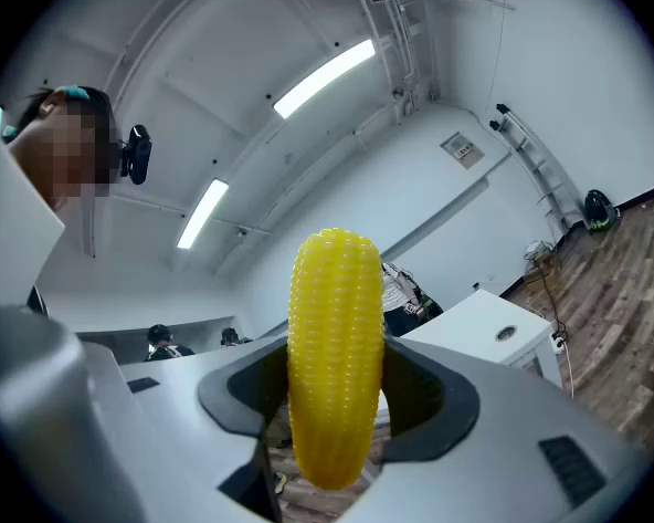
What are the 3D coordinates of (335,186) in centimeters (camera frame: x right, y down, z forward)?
(13.1, -125.4, 262.6)

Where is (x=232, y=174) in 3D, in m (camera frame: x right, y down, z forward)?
(-1.262, -1.135, 1.896)

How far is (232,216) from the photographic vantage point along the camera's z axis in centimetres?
262.8

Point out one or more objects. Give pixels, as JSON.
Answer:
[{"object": "corn cob", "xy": [335, 358]}]

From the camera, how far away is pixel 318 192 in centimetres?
275.1

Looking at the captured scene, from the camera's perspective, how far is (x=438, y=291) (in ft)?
6.53

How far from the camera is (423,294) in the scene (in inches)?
62.20

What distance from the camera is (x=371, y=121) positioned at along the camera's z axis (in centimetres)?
198.6

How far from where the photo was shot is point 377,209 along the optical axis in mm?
2320

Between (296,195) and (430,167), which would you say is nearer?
(430,167)

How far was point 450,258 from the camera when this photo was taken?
193.9cm

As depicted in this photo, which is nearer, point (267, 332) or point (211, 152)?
point (211, 152)

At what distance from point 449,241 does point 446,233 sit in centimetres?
11.2

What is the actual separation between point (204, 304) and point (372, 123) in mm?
4448

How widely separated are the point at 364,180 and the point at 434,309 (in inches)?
81.51

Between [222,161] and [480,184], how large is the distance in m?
3.67

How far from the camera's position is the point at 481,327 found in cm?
54.2

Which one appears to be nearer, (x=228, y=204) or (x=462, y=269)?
(x=462, y=269)
